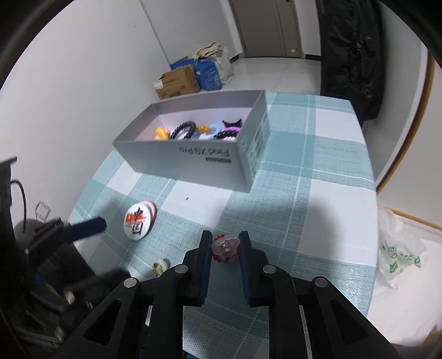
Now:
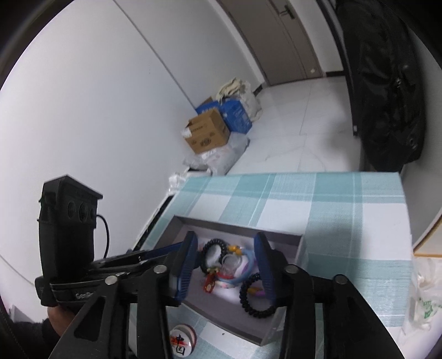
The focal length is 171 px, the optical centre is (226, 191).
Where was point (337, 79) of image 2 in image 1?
[315, 63]
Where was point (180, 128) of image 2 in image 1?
[153, 81]
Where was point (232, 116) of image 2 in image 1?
[204, 75]
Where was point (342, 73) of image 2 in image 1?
[320, 57]
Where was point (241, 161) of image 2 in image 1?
hidden
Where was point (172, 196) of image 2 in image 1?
hidden
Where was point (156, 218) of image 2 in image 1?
hidden
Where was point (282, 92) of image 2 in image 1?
[258, 64]
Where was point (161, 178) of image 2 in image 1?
hidden
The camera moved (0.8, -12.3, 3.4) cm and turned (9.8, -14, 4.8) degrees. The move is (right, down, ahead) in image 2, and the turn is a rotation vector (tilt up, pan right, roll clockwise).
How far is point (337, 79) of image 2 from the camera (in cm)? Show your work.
In image 1: (315, 63)
Lens distortion: too large to triangulate
Depth by eye ≈ 136.1 cm
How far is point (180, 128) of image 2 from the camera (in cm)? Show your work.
In image 1: (153, 81)
Lens distortion: too large to triangulate
Depth by eye ≈ 116.9 cm
